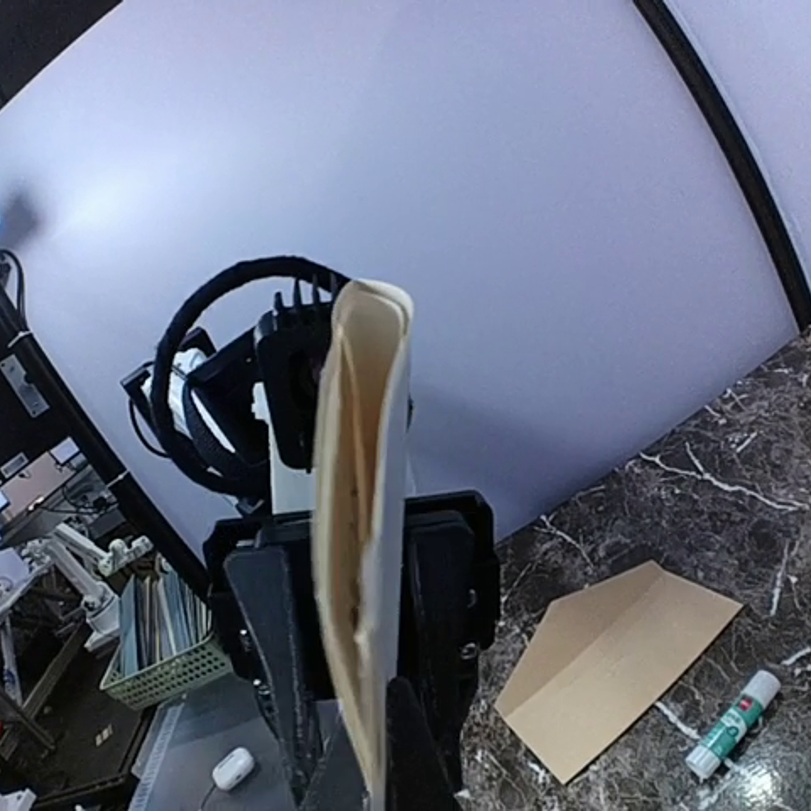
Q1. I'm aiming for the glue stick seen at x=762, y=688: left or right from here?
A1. Right!

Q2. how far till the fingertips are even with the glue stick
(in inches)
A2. 5.6 inches along the approach axis.

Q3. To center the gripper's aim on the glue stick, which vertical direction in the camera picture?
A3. Head down to aim at the glue stick.

